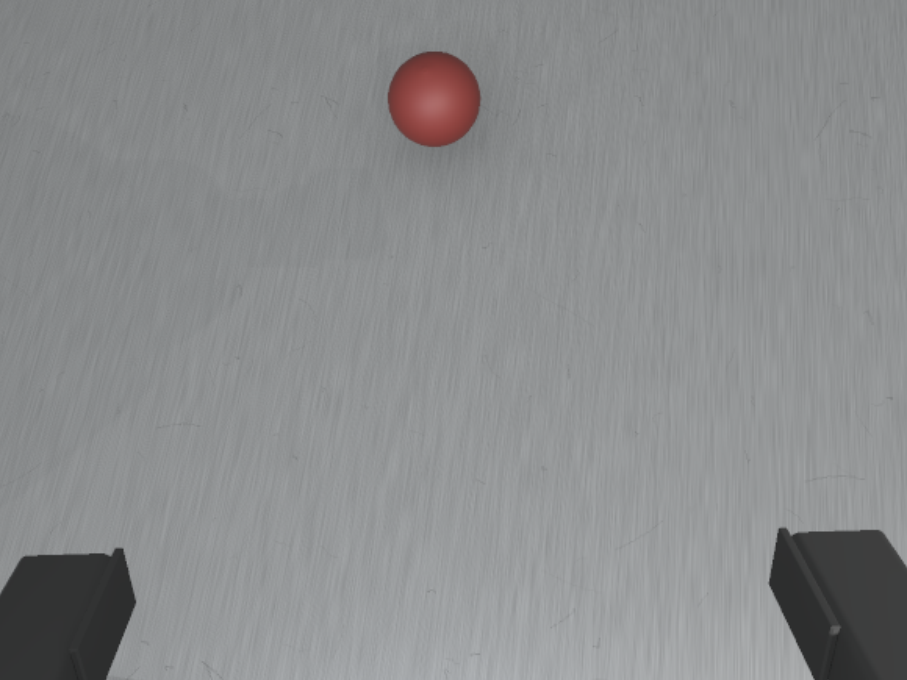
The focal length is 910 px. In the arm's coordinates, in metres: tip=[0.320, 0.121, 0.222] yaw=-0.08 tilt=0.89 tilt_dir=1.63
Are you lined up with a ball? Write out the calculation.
Ball: pixel (433, 99)
Going straight down, the gripper lands at: (560, 659)
Error right in the image ≈ -0.031 m
Error up in the image ≈ 0.216 m
Image right, in the arm's axes = (cos(yaw), sin(yaw)) = (cos(-0.08), sin(-0.08)) = (0.997, -0.080)
Image up, in the arm's axes = (-sin(yaw), cos(yaw)) = (0.080, 0.997)
Move = error right * image right + error up * image up = -0.031 * (0.997, -0.080) + 0.216 * (0.080, 0.997) = (-0.014, 0.218) m
New position = tip + move = (0.320, 0.121) + (-0.014, 0.218) = (0.306, 0.339) m
Length of the move = sqrt((-0.014)^2 + 0.218^2) = 0.218 m
Lined up (within 0.02 m)? 0.218 >= 0.02, so no
